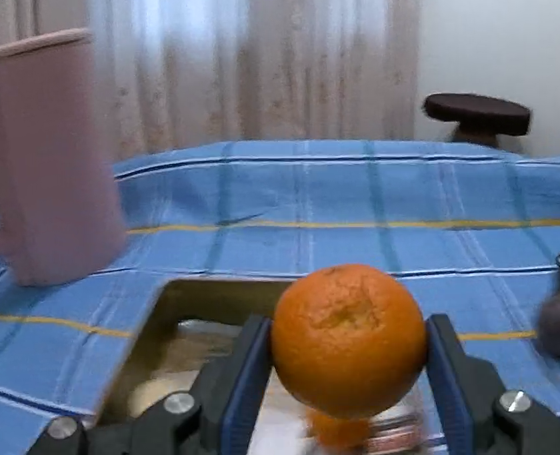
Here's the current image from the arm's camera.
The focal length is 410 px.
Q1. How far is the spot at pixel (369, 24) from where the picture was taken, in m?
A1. 1.89 meters.

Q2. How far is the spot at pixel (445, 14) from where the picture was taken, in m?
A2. 2.15 meters.

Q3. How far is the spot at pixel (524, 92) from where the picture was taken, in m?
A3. 2.07 meters.

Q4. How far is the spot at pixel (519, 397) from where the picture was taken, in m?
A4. 0.07 meters.

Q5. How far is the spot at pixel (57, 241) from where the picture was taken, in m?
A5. 0.32 meters.

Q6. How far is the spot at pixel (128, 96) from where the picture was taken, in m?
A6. 0.97 meters.

